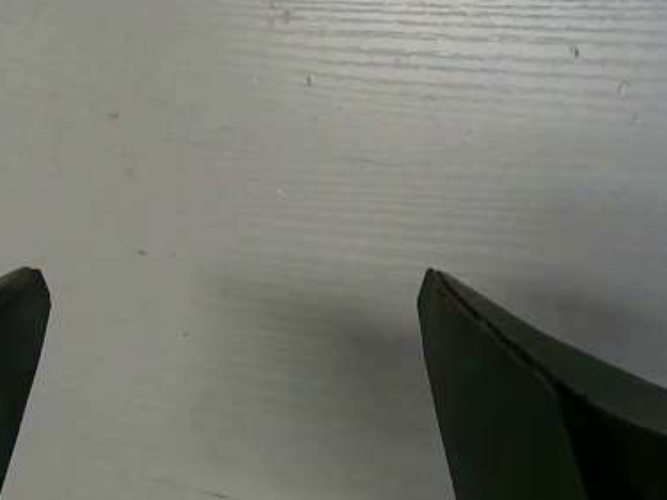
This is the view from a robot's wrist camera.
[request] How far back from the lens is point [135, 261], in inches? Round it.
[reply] 10
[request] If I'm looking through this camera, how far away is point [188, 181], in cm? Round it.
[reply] 25
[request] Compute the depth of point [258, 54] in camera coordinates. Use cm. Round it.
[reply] 23
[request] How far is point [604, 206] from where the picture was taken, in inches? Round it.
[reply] 8
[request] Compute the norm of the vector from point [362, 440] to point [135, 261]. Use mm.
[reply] 106
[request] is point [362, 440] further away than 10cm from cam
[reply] Yes.
